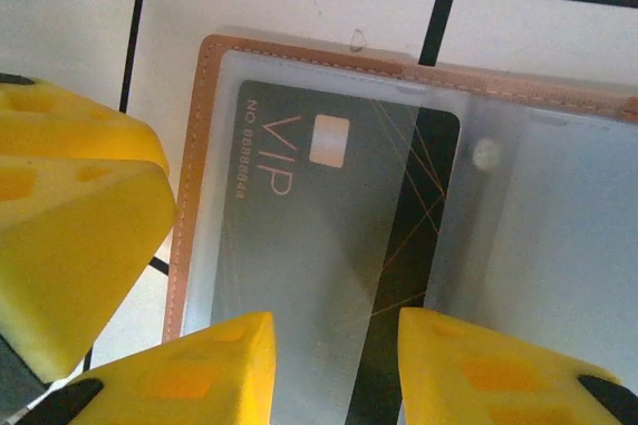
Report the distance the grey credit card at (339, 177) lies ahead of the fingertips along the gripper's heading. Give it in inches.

0.9 in

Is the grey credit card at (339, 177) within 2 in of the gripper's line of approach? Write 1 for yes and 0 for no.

1

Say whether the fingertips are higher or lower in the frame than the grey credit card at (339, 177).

lower

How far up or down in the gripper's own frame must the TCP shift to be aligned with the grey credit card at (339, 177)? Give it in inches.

up: 1.0 in

